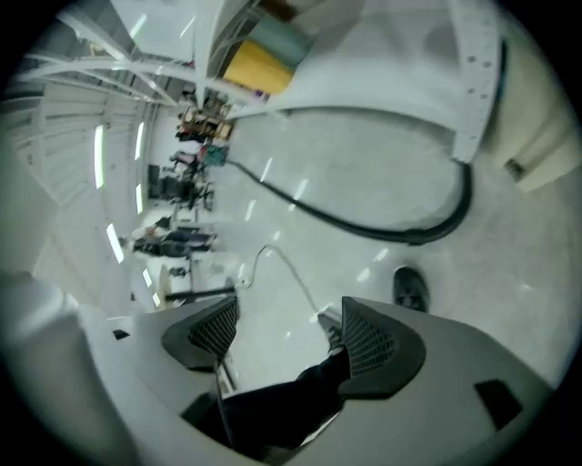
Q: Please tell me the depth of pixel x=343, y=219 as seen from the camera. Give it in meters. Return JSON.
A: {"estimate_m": 0.508}
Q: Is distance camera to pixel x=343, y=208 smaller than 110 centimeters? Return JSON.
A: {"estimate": true}
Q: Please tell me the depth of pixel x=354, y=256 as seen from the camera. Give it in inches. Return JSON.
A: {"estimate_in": 18.5}
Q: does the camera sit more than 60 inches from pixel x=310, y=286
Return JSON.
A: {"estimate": false}
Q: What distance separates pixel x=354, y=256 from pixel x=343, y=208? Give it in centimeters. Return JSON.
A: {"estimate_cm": 18.4}
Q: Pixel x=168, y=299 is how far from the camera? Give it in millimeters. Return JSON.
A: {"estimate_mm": 1003}
